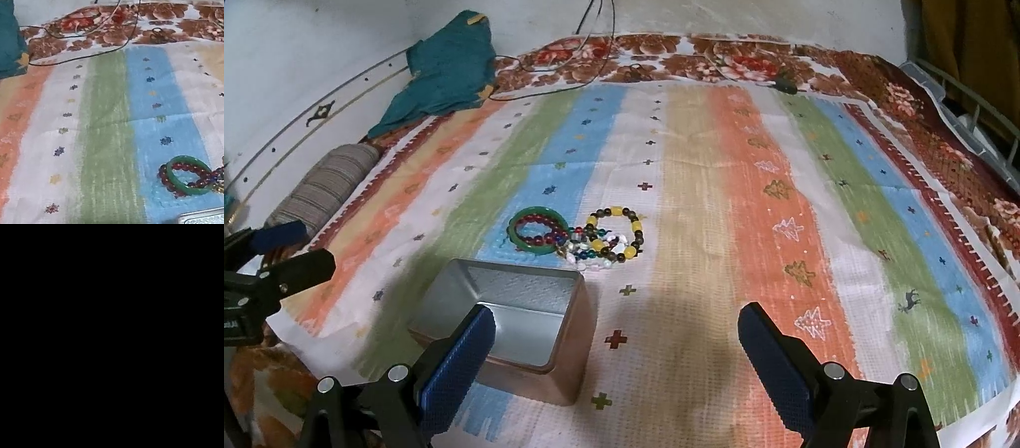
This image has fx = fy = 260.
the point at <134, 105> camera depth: 0.53 m.
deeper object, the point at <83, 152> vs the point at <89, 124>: The point at <89, 124>.
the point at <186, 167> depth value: 0.37 m.
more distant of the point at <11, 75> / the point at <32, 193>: The point at <11, 75>.
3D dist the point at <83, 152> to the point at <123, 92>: 0.20 m.
